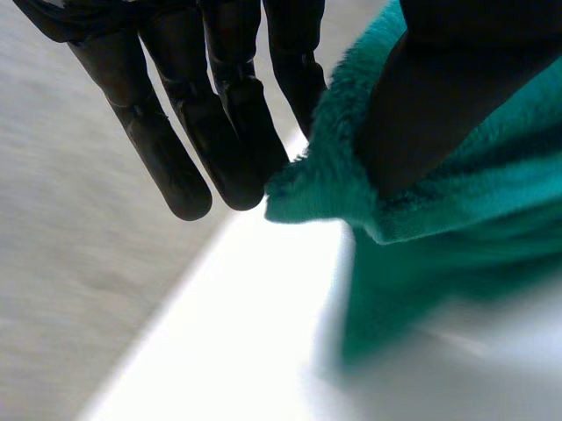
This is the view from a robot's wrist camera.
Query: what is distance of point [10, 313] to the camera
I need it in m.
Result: 0.486m
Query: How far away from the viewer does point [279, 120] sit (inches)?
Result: 33.1in
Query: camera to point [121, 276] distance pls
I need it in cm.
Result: 57.7cm
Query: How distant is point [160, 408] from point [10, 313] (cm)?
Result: 29.6cm
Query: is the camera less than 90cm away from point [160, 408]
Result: Yes
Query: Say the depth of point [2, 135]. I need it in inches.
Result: 20.5in
